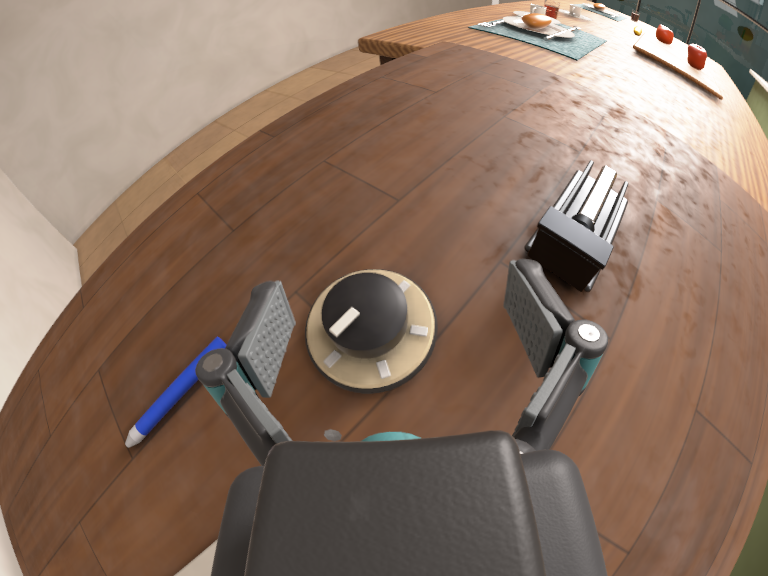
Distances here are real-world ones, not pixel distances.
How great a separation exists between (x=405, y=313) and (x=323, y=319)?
62mm

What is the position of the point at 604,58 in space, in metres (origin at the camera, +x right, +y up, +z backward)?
(0.800, 0.832, -0.748)

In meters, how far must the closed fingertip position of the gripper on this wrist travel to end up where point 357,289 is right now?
0.110

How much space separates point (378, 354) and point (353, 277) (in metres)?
0.063

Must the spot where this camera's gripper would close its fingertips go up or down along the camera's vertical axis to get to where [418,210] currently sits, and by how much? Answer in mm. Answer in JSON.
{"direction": "up", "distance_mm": 84}

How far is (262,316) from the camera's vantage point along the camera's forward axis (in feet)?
0.370

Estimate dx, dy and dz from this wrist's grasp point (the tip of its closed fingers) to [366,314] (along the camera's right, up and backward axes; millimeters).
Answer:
(-18, -17, -95)

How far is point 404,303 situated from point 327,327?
0.060m

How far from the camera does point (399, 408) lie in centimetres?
23.4

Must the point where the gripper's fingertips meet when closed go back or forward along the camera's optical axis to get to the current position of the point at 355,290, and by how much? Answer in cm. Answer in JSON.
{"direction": "forward", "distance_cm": 10.7}

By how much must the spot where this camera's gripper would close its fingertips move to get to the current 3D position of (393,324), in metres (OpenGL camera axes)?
(0.001, -0.024, -0.091)

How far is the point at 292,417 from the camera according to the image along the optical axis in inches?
9.33

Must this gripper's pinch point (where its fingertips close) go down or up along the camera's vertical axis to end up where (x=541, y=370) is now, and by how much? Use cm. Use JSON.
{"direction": "down", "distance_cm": 2.7}

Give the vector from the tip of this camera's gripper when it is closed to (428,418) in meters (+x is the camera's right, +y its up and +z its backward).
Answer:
(0.028, -0.097, -0.092)

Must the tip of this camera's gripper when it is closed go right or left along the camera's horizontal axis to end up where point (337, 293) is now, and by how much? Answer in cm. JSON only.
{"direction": "left", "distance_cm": 4.1}

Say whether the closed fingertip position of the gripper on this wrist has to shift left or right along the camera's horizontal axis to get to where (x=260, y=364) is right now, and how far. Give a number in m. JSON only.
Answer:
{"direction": "left", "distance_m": 0.049}

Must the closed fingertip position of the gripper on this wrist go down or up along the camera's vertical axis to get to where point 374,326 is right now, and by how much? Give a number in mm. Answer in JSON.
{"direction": "down", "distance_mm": 26}

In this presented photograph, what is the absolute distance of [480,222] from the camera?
31.7 centimetres

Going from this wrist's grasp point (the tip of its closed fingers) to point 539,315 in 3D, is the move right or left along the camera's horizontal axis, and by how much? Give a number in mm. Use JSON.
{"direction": "right", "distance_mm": 48}

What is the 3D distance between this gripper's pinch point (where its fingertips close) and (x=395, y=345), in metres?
0.112
